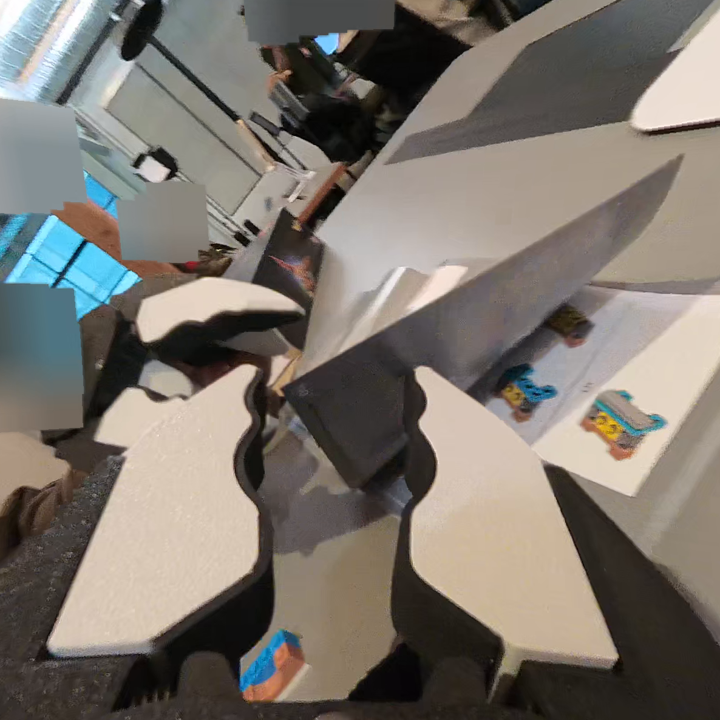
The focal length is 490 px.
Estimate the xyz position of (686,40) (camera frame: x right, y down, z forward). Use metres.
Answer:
(0.175, -0.169, 0.291)

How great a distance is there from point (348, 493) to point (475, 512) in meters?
0.185

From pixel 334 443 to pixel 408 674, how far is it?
3.40 inches

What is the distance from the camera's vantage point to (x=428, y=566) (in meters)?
0.072

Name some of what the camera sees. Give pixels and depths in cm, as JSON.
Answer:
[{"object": "lifted page", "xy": [350, 425], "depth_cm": 15.0}, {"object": "open page", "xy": [634, 387], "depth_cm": 16.6}]

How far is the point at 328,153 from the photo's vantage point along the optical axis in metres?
4.279

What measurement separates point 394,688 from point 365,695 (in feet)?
0.046

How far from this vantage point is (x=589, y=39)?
1.328ft

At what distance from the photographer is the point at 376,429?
15.7 centimetres

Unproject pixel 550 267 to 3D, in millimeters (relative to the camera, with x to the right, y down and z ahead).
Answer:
(60, -28, 162)

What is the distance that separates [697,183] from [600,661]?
21.4 cm

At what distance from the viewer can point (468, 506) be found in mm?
83

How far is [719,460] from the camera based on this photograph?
0.442 ft

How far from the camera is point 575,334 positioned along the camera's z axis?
0.644 ft

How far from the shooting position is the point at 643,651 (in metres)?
0.062
